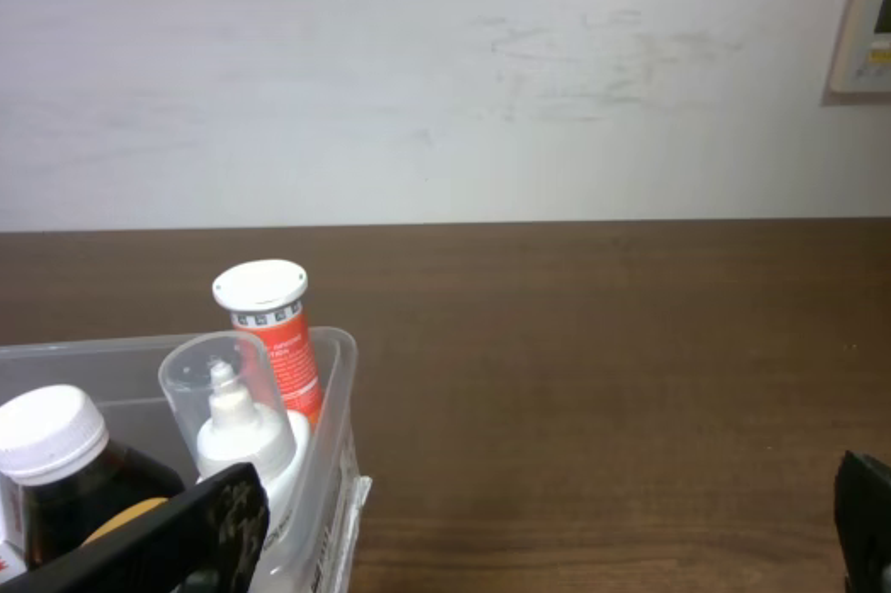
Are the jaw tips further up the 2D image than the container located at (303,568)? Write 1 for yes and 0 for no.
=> 1.
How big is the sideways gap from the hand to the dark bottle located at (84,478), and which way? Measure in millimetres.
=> Approximately 160 millimetres to the left.
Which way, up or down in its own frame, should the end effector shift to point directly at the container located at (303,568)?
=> It's down.
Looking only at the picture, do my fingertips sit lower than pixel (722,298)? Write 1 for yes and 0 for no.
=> 1.
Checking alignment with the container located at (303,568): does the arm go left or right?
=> left
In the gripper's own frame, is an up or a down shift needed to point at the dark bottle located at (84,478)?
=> Move down.
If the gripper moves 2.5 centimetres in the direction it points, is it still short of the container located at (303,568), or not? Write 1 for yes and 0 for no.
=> 1
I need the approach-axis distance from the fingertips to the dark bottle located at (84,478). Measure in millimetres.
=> It's 78 millimetres.
